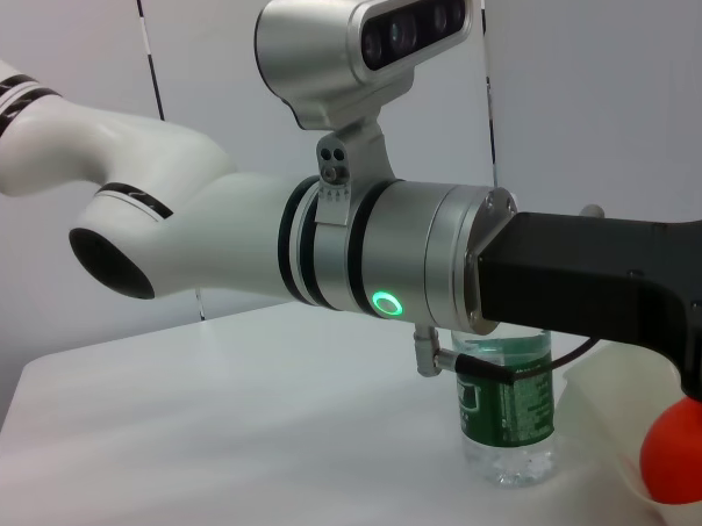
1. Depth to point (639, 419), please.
about 45.5 cm
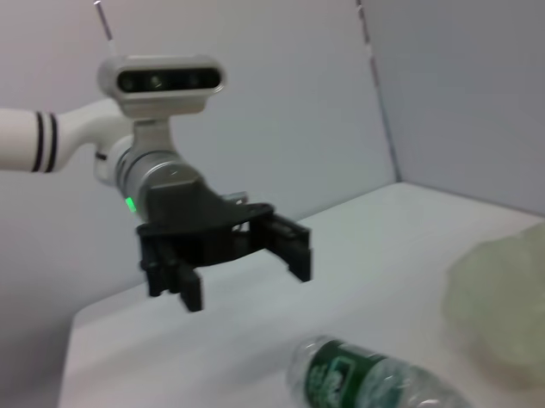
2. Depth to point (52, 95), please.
about 78.9 cm
